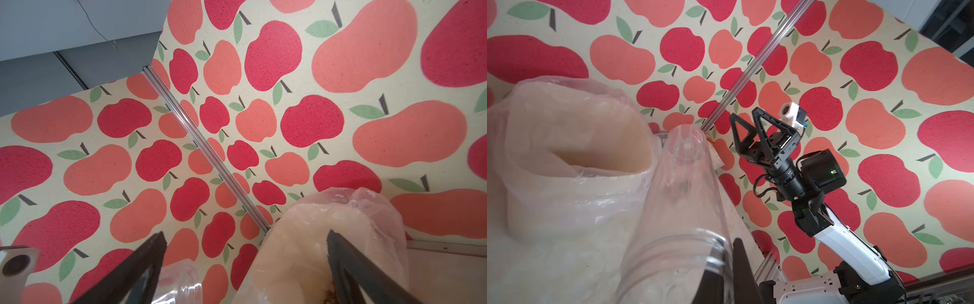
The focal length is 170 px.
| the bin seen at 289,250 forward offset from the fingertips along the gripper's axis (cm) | 20.0 |
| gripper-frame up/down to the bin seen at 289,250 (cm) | 30.2 down |
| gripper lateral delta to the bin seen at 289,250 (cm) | 10.6 to the right |
